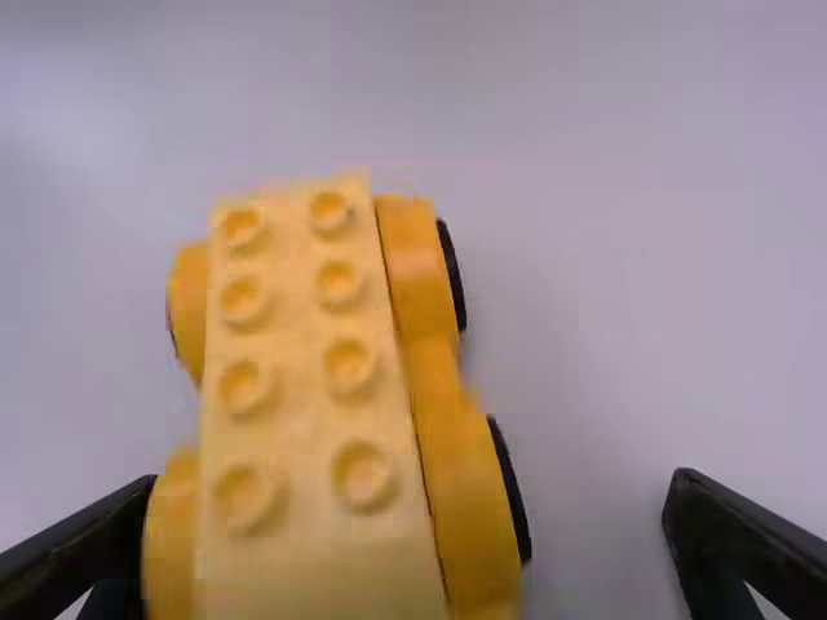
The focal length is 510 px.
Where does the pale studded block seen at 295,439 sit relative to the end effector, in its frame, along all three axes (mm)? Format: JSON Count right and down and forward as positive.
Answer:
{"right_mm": -18, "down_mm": -24, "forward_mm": -12}
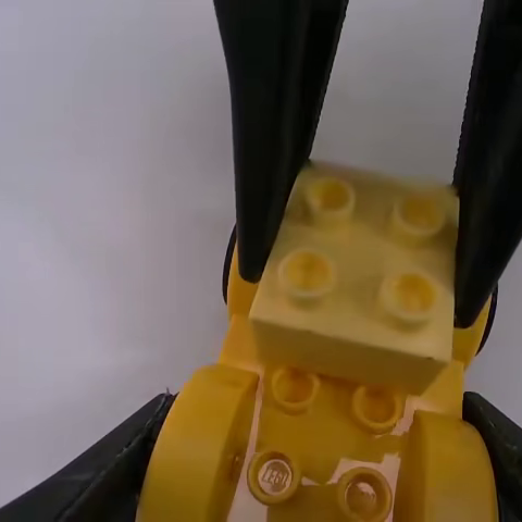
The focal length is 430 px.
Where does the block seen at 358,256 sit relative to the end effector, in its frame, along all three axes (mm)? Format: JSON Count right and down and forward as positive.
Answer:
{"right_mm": 9, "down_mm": -40, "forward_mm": 0}
